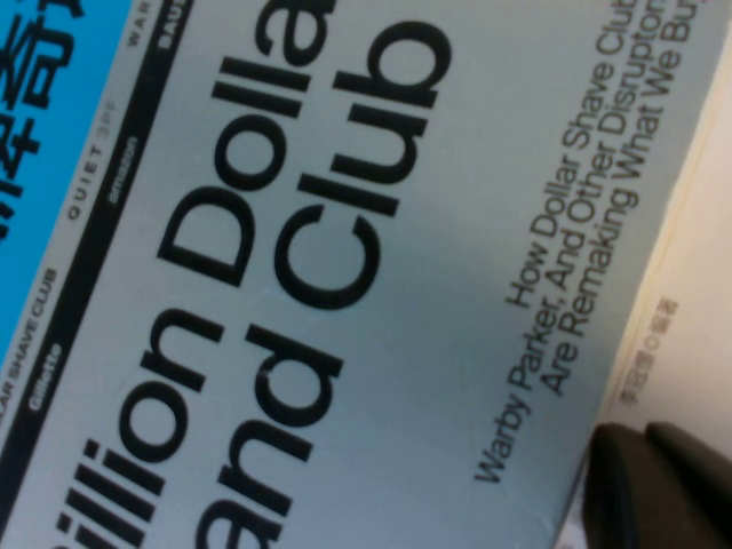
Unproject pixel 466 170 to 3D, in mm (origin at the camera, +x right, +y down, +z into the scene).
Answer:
(17, -19, 114)

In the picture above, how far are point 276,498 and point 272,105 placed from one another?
70 millimetres

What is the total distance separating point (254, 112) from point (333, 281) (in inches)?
1.42

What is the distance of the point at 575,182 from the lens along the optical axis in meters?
0.11

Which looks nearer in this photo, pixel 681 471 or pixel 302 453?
pixel 681 471

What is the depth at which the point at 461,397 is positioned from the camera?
0.363 ft

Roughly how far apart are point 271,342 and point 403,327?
0.97 inches

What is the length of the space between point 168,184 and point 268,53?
0.103 feet

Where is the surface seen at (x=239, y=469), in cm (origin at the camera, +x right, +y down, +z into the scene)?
(-2.2, 3.2, 12.3)

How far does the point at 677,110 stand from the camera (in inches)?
4.10

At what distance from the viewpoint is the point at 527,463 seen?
4.21 inches

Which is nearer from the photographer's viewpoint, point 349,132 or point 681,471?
point 681,471

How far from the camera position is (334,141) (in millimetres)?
123

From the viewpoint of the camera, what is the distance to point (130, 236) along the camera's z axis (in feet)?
0.45

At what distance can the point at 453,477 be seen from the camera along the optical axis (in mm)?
110

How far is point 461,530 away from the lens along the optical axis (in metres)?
0.11

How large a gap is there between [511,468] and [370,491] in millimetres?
24

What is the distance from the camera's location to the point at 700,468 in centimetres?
9.7

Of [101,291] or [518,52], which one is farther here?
[101,291]

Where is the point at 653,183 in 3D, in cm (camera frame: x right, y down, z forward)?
(4.3, -1.6, 10.4)
